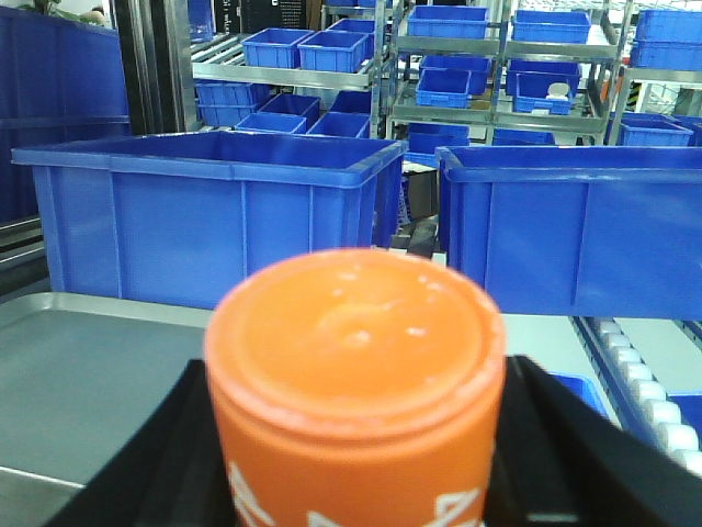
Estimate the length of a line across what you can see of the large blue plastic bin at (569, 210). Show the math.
Physical span ≈ 21.2 cm
Opposite edges: (569, 148), (569, 314)
Apparent span = 314 − 148 = 166 px
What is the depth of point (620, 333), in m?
0.616
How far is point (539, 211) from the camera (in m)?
0.600
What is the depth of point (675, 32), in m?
1.764
